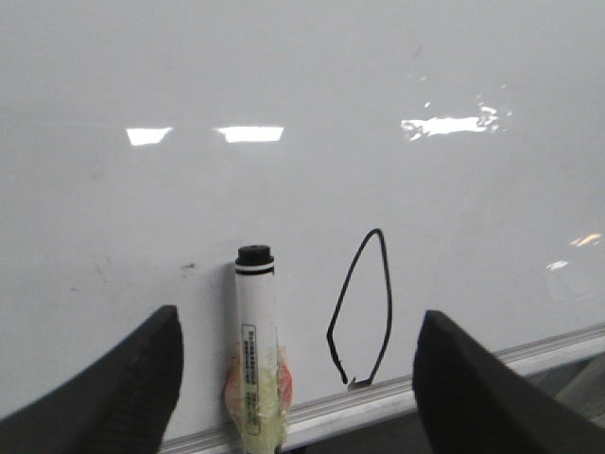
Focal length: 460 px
Operator: At what distance from the camera does the spot at pixel (108, 61) appear in inches? Format: JSON
Robot: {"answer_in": 6.6}
Operator: Estimate how far the spot at pixel (253, 337) lies from the marker at (256, 331) in the physical scene. In inches, please. Format: JSON
Robot: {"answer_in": 0.1}
Operator: Report the depth value at the marker at (256, 331). In inches, please. Format: JSON
Robot: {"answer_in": 7.2}
Operator: How far does the spot at pixel (71, 37) sit from the spot at pixel (108, 61) in inches? Format: JSON
Robot: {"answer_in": 0.5}
Operator: Could you estimate how far the spot at pixel (253, 337) is from the camera in inches? Format: JSON
Robot: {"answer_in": 7.2}
